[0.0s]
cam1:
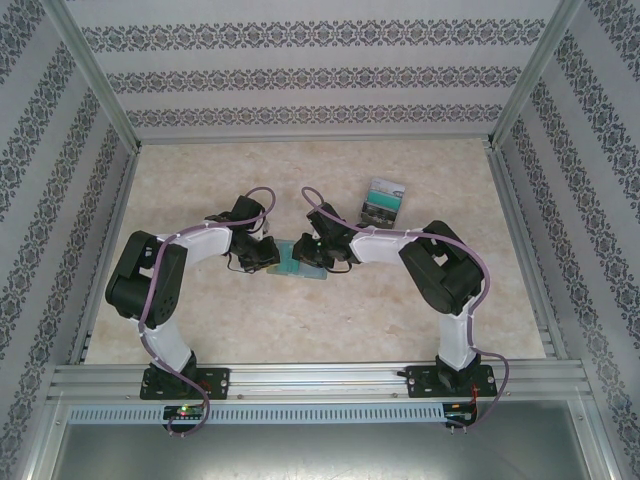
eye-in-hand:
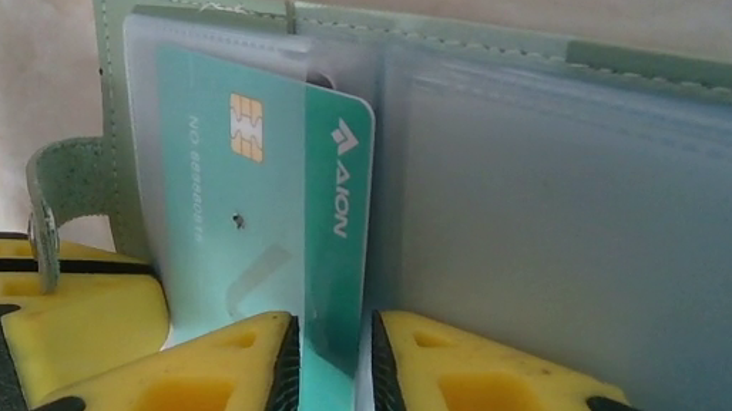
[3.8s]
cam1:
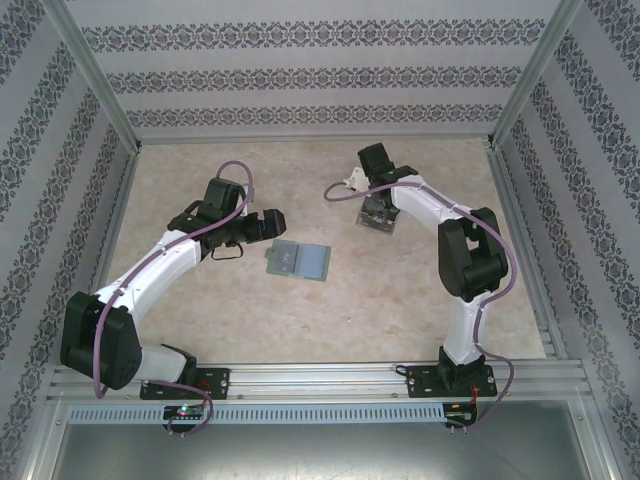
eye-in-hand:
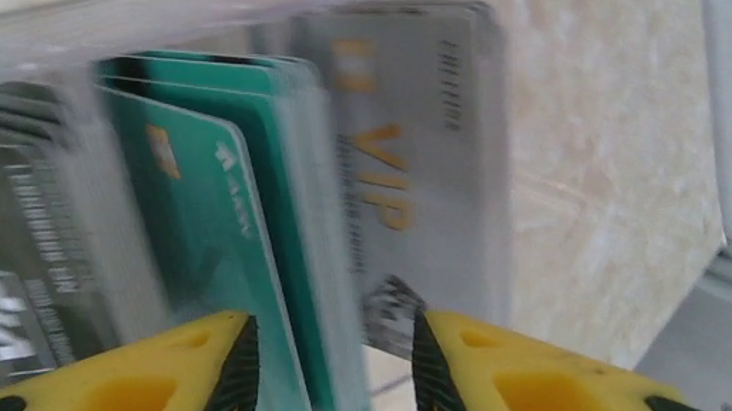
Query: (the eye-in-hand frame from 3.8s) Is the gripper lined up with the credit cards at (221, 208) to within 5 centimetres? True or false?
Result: True.
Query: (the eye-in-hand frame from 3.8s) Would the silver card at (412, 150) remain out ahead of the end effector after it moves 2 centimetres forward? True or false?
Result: True.
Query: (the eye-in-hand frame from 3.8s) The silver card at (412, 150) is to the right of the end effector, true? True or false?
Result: True.
